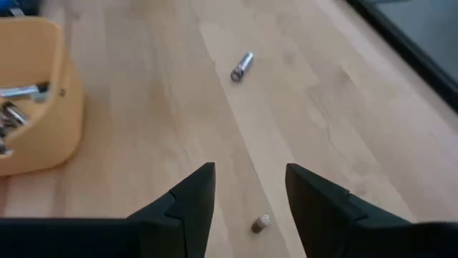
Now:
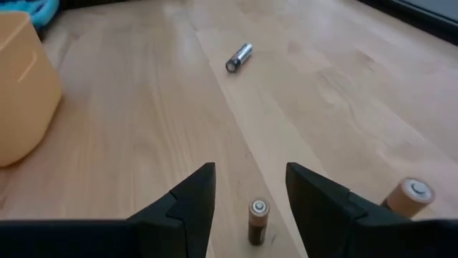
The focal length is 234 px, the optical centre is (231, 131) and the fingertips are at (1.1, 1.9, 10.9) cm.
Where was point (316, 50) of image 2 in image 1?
[307, 64]
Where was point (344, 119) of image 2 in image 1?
[323, 137]
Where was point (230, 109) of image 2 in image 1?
[236, 119]
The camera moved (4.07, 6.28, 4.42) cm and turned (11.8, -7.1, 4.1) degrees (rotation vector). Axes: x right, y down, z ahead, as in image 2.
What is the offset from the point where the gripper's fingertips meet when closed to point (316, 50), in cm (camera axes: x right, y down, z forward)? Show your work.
In image 1: (307, 64)
Lens distortion: small
Corrected for the turn = (307, 64) rotated by (-11.8, 7.1, -4.1) degrees = (333, 106)
Parallax in y = 106 − 50 = 56 px
Pixels from centre = 106 − 131 = -25 px
Depth = (focal length × move down − pixels from centre × move ahead) / parallax = (234 × 6.28 − (-25) × 4.42) / 56 = (1469.52 − (-110.5)) / 56 = 1580.02 / 56 = 28.2 cm
Right of the camera ≈ 10.4 cm
Down from the camera ≈ -9.8 cm
Offset = (right, down, depth) − fingertips = (10.4, -9.8, 28.2) − (1.1, 1.9, 10.9) = (9.3, -11.7, 17.3) cm
Between the fingers? no
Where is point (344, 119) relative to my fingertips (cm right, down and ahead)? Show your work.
In image 1: (323, 137)
Lens distortion: small
Corrected for the turn = (323, 137) rotated by (-11.8, 7.1, -4.1) degrees = (363, 180)
Parallax in y = 180 − 119 = 61 px
Pixels from centre = 180 − 131 = 49 px
Depth = (focal length × move down − pixels from centre × move ahead) / parallax = (234 × 6.28 − 49 × 4.42) / 61 = (1469.52 − 216.58) / 61 = 1252.94 / 61 = 20.5 cm
Right of the camera = (x − centre x) × depth / focal length = (344 − 231) × 20.5 / 234 = 9.9 cm
Down from the camera = (y − centre y) × depth / focal length = (119 − 131) × 20.5 / 234 = -1.1 cm
Offset = (right, down, depth) − fingertips = (9.9, -1.1, 20.5) − (1.1, 1.9, 10.9) = (8.8, -3.0, 9.6) cm
Between the fingers? no
